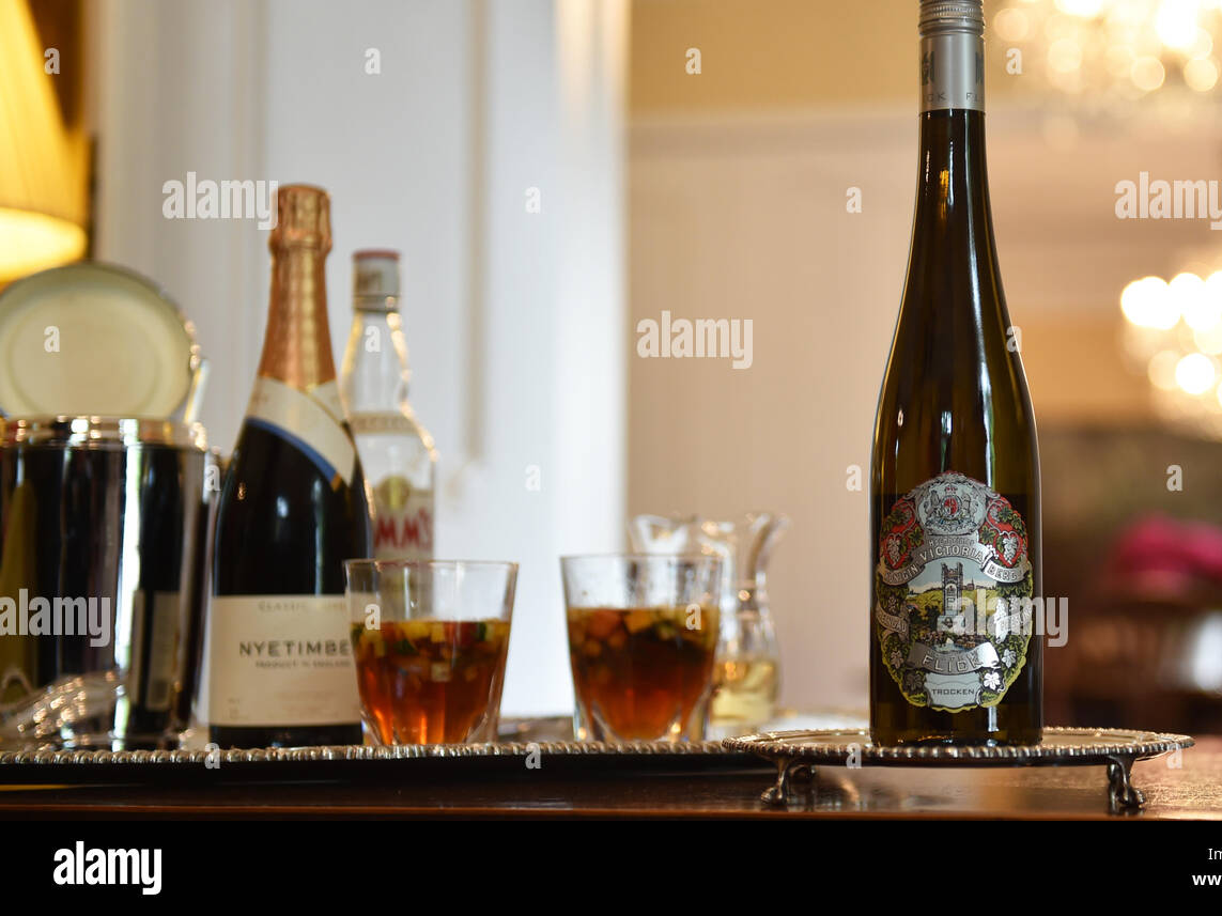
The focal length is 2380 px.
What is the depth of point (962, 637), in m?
1.136
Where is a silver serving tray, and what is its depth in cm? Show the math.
Location: (941, 755)
Endpoints: (724, 743), (1187, 747)
Size in the image = √((1187 − 724)² + (747 − 743)²) = 463 px
Physical size ≈ 21.1 cm
Distance = focal length × physical size ÷ size in the image = 2380 × 21.1 ÷ 463 = 108.5 cm
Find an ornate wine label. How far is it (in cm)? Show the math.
Location: (953, 594)
Endpoints: (949, 471), (955, 711)
Size in the image = √((955 − 949)² + (711 − 471)²) = 240 px
Physical size ≈ 11.4 cm
Distance = focal length × physical size ÷ size in the image = 2380 × 11.4 ÷ 240 = 113.0 cm
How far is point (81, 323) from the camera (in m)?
1.395
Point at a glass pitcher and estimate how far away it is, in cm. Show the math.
Location: (735, 610)
Endpoints: (709, 522), (762, 725)
Size in the image = √((762 − 709)² + (725 − 522)²) = 210 px
Physical size ≈ 13.6 cm
Distance = focal length × physical size ÷ size in the image = 2380 × 13.6 ÷ 210 = 154.1 cm
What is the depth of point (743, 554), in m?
1.611
